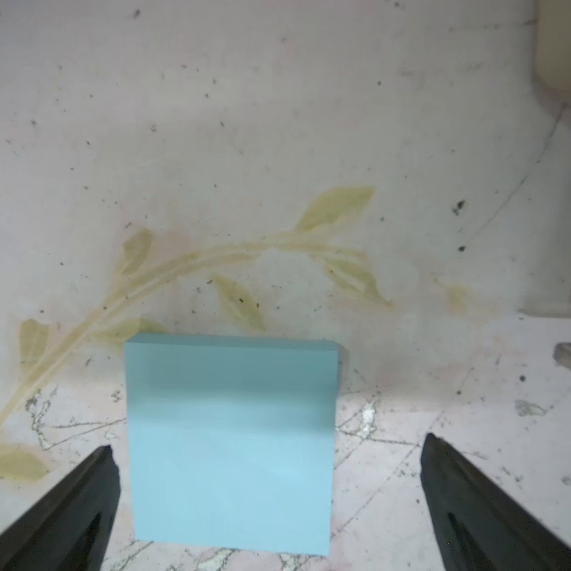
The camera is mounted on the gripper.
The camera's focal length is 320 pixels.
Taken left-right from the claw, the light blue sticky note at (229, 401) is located 1.4 cm to the left.
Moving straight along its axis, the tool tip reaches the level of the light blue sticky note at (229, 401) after 2.2 cm.
